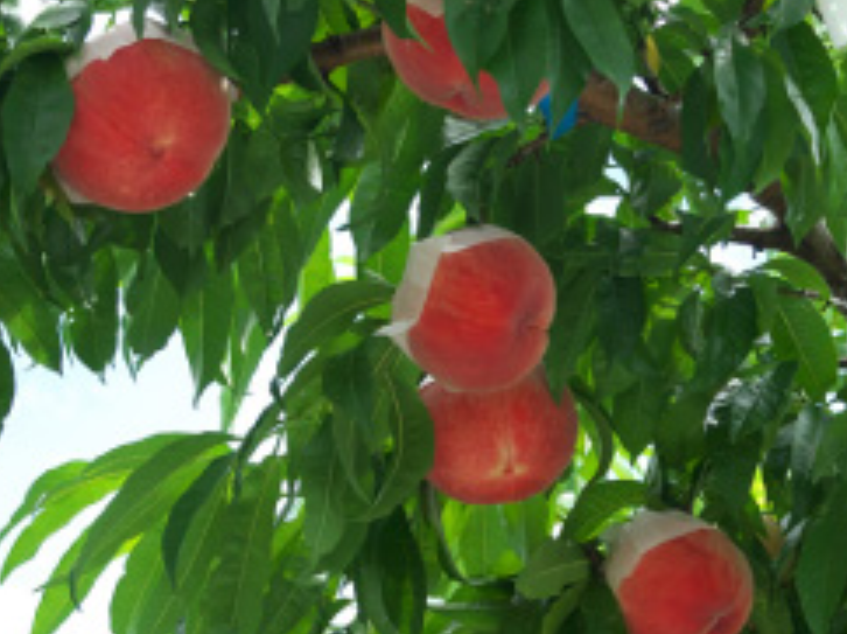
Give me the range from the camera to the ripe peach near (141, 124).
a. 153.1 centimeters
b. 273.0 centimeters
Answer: a
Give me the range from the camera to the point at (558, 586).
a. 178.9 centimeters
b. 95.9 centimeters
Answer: a
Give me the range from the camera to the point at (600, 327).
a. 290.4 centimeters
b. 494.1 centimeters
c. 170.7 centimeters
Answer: c
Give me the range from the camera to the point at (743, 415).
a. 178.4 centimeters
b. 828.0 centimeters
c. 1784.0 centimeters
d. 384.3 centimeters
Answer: a
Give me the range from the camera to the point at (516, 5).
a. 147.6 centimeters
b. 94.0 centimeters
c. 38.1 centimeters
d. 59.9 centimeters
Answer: a
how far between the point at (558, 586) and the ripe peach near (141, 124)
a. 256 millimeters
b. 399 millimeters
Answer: b
